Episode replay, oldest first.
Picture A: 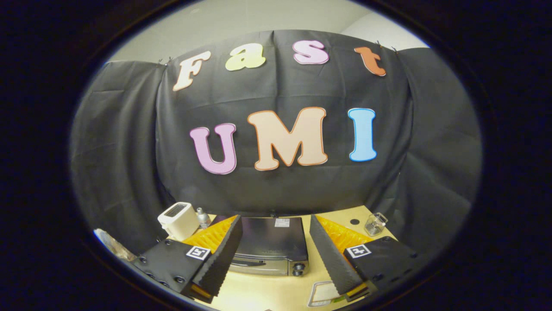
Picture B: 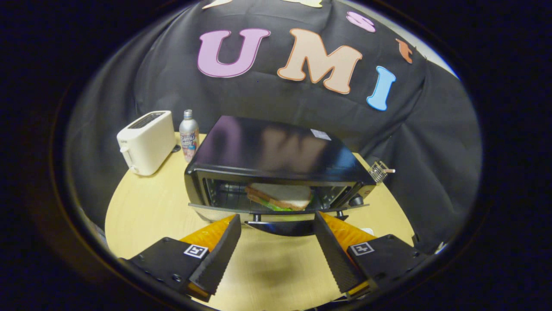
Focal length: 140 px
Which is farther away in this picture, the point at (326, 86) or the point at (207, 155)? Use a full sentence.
Out of the point at (326, 86) and the point at (207, 155), the one further from the camera is the point at (326, 86).

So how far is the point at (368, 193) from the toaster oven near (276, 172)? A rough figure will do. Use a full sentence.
As the crow flies, the point at (368, 193) to the toaster oven near (276, 172) is 21cm.

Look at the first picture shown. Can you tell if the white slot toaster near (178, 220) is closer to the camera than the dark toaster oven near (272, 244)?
no

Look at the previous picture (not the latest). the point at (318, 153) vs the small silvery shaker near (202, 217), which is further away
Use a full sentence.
Given the point at (318, 153) and the small silvery shaker near (202, 217), the farther one from the lens is the point at (318, 153).

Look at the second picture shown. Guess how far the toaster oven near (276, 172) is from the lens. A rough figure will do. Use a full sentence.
The distance from the camera to the toaster oven near (276, 172) is 19cm.

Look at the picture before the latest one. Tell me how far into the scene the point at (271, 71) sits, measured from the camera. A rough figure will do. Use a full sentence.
In camera coordinates, the point at (271, 71) has a depth of 57cm.

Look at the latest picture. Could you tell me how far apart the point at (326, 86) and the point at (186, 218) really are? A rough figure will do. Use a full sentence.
A straight line from the point at (326, 86) to the point at (186, 218) would be 73cm long.

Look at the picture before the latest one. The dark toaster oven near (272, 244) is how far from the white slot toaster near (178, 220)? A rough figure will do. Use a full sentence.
The actual distance between the white slot toaster near (178, 220) and the dark toaster oven near (272, 244) is close to 47cm.

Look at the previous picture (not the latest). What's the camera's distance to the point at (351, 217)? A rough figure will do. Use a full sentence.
In camera coordinates, the point at (351, 217) has a depth of 65cm.

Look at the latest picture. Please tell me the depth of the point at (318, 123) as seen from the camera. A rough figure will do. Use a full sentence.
Seen from the camera, the point at (318, 123) lies at a depth of 64cm.

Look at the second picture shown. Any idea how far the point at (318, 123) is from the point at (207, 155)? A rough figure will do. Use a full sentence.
Going straight from the point at (318, 123) to the point at (207, 155) covers 58cm.

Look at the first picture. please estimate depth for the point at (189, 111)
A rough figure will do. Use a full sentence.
From where the picture was taken, the point at (189, 111) is about 64cm away.

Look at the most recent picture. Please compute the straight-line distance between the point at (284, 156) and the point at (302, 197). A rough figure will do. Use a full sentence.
Measured in 3D, the distance from the point at (284, 156) to the point at (302, 197) is 11cm.

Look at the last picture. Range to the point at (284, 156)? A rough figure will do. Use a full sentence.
Relative to the camera, the point at (284, 156) sits at a depth of 23cm.

